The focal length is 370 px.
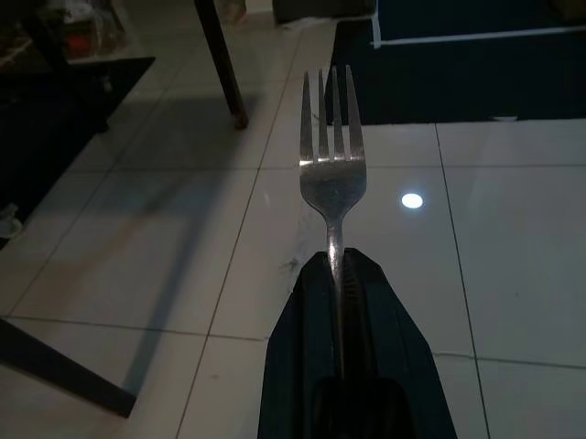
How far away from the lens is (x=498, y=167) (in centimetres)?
104.8

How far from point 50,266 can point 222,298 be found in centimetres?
54.3

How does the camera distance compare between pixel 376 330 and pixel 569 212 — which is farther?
pixel 569 212

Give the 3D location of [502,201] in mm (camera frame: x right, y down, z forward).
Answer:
(542, -33, 968)

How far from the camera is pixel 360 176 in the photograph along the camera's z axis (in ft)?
0.407

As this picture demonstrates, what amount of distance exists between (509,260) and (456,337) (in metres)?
0.236

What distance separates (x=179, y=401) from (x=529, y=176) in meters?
1.021

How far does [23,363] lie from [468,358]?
757 millimetres

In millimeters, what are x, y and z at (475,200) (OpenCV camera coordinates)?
(481, -36, 984)

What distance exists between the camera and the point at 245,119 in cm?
136.0

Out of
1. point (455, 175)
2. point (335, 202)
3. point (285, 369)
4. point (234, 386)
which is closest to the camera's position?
point (285, 369)

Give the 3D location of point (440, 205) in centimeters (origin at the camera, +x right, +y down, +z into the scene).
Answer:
(39.2, -2.5, 99.1)

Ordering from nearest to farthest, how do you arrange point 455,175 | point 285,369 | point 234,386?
point 285,369, point 234,386, point 455,175

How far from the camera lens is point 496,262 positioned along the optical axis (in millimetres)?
859

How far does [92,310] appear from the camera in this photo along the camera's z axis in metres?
0.942

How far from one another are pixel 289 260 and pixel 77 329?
1.782ft

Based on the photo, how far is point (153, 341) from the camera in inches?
33.95

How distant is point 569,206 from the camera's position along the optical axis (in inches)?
36.39

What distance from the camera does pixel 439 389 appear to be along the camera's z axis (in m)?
0.070

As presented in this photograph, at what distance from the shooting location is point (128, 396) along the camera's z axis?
0.756 meters

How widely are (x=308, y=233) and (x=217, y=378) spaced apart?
41.2 centimetres

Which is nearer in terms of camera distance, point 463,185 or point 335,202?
point 335,202

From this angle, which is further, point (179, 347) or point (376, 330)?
point (179, 347)
